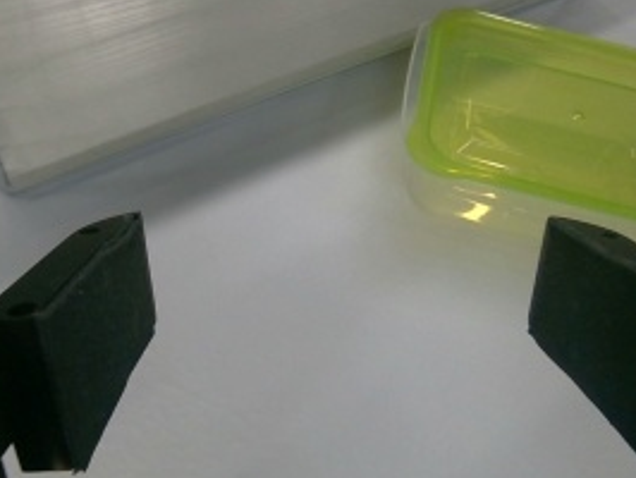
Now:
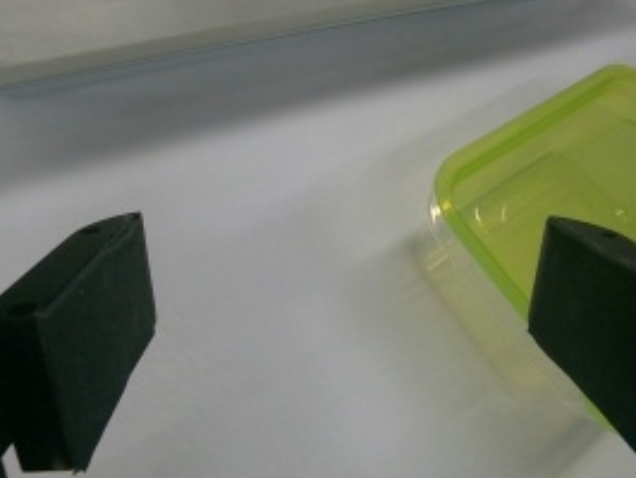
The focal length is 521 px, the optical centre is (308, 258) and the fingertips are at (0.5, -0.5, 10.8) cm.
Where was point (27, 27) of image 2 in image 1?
[38, 136]
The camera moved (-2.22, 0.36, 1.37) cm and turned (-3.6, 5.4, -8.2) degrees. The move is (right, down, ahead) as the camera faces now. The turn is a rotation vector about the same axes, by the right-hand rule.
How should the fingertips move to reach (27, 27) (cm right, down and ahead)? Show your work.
In image 1: (38, 136)
Lens distortion: small
With the camera's turn undone = (38, 136) rotated by (3.6, -5.4, 8.2) degrees = (-9, 49)
Disparity in x = -9 - 27 = -36 px
Pixels from centre = -9 - 308 = -317 px
Depth = (focal length * move right - pixels from centre * move ahead) / disparity = (521 * (-2.22) - (-317) * 1.37) / (-36) = (-1156.62 - (-434.29)) / (-36) = -722.33 / (-36) = 20.1 cm
Right of the camera ~ -10.9 cm
Down from the camera ~ -9.1 cm
From the fingertips = (right, down, depth) - fingertips = (-10.9, -9.1, 20.1) - (0.5, -0.5, 10.8) = (-11.4, -8.6, 9.3) cm
Between the fingers? no
